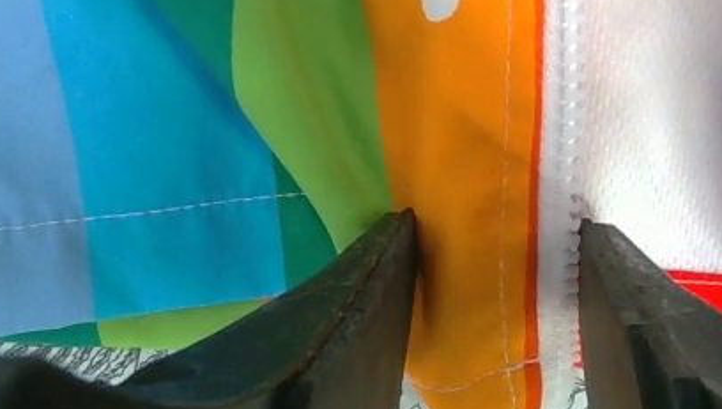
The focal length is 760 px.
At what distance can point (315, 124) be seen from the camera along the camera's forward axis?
5.71 inches

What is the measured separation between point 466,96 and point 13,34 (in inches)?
3.36

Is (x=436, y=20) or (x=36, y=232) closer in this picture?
(x=436, y=20)

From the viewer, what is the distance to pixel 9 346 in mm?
172

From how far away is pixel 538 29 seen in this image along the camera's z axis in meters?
0.126

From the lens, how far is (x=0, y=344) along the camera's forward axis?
0.566 feet

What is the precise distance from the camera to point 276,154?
14.8 cm

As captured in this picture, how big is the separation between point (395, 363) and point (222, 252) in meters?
0.054

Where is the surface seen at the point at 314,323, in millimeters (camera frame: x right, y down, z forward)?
(-5, 14, 94)

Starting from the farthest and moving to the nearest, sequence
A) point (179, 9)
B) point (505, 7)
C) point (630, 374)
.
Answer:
point (179, 9) → point (505, 7) → point (630, 374)

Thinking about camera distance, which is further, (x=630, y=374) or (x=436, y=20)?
(x=436, y=20)

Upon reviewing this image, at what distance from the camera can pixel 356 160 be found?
0.478 ft

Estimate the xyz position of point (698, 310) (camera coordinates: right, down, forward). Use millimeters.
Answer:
(42, 13, 90)

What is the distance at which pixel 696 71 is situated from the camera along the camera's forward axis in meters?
0.138

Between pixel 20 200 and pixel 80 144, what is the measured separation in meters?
0.016

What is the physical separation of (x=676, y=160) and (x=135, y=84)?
0.105 m

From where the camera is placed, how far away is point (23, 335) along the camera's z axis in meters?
0.170

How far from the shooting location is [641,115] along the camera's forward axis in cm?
14.0

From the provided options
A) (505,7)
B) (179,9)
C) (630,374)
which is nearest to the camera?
(630,374)

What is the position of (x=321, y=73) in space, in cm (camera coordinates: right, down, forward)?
(-0.7, -2.4, 14.3)

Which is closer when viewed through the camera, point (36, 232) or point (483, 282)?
point (483, 282)

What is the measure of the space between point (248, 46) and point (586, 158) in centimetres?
6.7

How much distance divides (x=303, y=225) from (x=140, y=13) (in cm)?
5.0
